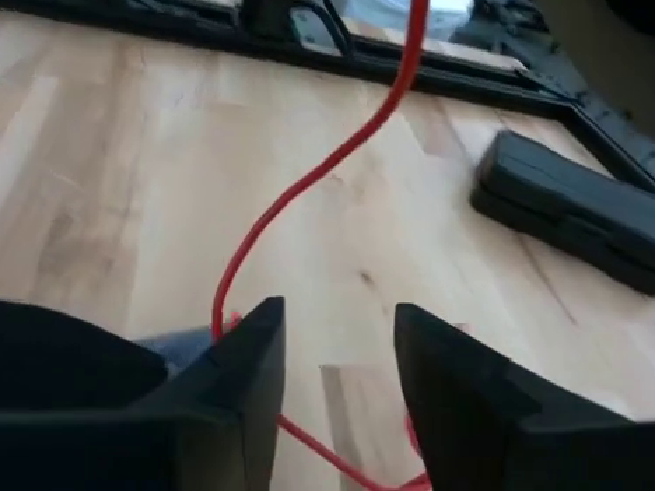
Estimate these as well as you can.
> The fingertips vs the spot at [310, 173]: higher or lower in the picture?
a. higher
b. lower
b.
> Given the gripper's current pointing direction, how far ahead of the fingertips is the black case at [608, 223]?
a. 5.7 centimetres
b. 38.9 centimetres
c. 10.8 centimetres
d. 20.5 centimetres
d.
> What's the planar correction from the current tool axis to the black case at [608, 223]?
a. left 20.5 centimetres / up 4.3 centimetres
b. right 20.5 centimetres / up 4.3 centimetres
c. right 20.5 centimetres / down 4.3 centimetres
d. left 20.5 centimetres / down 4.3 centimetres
c.
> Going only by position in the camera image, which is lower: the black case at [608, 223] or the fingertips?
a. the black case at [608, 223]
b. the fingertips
b.
